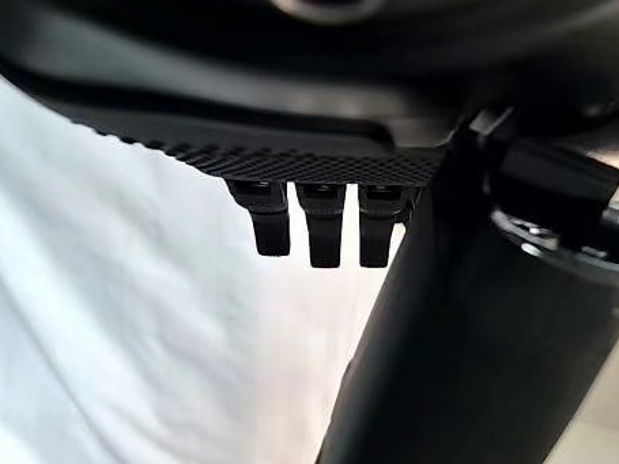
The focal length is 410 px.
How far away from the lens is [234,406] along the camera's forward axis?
34.6cm

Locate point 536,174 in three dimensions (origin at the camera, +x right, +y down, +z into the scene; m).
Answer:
(0.033, -0.008, 0.057)

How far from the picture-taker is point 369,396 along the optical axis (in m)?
0.076

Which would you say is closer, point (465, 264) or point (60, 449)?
point (465, 264)

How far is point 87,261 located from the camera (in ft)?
1.108

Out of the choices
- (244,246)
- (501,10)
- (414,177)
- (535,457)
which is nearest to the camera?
(501,10)

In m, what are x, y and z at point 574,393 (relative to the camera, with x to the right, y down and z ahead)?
(0.043, 0.026, 0.060)

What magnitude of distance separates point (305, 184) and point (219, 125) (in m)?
0.061

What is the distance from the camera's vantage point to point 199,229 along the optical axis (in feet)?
1.042

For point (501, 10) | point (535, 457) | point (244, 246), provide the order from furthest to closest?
point (244, 246)
point (535, 457)
point (501, 10)

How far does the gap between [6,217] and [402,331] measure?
369 mm

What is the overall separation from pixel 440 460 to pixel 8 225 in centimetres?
37.4

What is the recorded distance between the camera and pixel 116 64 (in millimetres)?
57

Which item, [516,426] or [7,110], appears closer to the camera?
[516,426]

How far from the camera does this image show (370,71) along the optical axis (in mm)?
53

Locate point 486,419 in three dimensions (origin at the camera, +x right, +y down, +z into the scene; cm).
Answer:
(3.0, 3.2, 6.4)

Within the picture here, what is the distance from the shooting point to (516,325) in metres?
0.057

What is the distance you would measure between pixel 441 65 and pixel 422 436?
6.0 cm

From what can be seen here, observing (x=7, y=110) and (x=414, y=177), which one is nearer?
(x=414, y=177)

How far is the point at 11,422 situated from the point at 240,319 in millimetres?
222

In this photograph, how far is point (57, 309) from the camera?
0.349 metres

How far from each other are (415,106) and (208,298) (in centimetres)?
29.3

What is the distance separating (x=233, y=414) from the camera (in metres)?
0.348
